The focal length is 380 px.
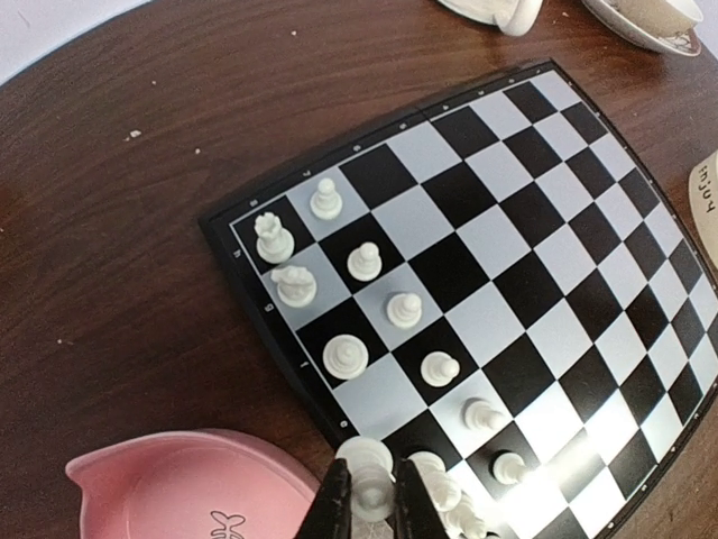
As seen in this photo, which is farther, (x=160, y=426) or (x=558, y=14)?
(x=558, y=14)

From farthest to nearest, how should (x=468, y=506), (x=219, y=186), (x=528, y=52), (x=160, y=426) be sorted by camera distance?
(x=528, y=52) → (x=219, y=186) → (x=160, y=426) → (x=468, y=506)

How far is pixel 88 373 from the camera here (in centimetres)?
16.9

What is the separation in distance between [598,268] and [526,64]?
0.16 meters

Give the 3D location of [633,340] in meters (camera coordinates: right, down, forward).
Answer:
(0.156, 0.036, 0.185)

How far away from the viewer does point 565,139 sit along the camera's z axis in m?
0.22

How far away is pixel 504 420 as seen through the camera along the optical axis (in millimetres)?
167

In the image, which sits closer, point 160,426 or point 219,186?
point 160,426

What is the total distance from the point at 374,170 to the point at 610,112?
227 mm

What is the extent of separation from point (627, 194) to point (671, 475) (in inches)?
7.82

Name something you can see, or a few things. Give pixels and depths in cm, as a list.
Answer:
- pink bowl (169,489): 15.0 cm

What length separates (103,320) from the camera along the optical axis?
0.582ft

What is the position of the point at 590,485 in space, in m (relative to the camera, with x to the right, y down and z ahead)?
(0.121, 0.112, 0.161)

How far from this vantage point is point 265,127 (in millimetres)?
217

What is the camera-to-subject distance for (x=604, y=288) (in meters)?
0.19

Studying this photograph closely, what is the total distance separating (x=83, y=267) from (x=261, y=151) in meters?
0.13

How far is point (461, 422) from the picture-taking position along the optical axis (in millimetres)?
166

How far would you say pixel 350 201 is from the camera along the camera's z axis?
0.623ft
